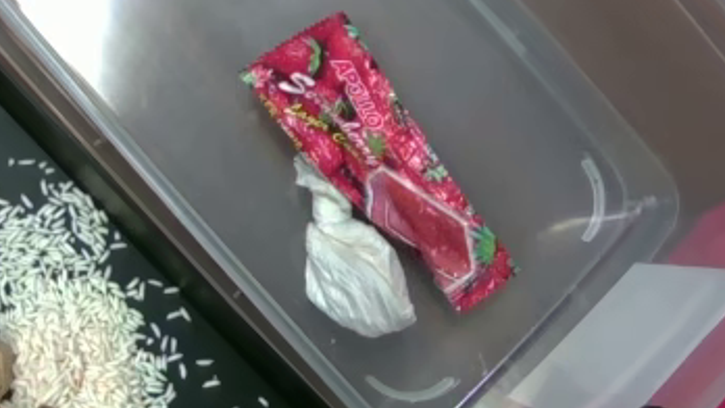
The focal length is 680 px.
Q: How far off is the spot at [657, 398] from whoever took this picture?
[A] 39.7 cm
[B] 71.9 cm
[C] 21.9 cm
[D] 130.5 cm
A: C
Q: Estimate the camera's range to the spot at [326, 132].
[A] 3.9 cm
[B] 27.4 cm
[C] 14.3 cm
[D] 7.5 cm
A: B
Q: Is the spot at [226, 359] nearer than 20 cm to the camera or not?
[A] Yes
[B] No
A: B
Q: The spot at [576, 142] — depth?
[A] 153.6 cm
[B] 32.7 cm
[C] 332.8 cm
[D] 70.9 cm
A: B
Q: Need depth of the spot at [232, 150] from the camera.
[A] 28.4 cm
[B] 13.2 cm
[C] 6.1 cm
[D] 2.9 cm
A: A
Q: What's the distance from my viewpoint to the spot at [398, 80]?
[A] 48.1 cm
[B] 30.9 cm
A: B
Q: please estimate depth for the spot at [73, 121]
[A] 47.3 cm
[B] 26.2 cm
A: B
